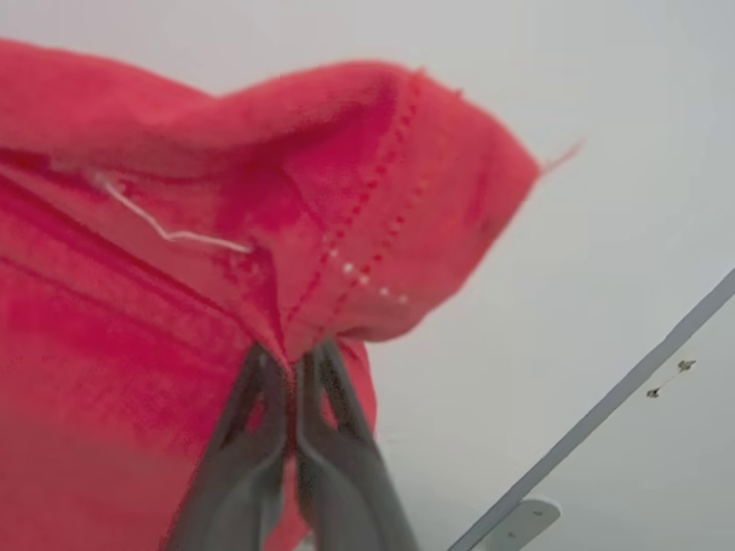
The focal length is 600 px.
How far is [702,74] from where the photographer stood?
33.2 centimetres

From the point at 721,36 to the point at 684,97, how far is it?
3.4cm

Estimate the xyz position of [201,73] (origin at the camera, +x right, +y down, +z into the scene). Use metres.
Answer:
(-0.092, -0.112, 0.318)

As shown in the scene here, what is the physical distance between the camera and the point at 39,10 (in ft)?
0.95

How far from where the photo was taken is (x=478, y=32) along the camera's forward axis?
312mm

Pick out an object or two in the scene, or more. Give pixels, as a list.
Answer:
- small bracket [492, 539]

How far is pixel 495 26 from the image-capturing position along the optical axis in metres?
0.31

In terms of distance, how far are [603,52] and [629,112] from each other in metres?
0.04

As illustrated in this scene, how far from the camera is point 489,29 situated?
0.31 metres

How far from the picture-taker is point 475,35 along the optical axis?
0.31 m

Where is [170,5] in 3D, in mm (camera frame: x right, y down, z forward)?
(-102, -141, 294)

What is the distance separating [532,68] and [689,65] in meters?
0.08

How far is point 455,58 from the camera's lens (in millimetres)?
320

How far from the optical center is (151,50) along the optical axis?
1.009 ft
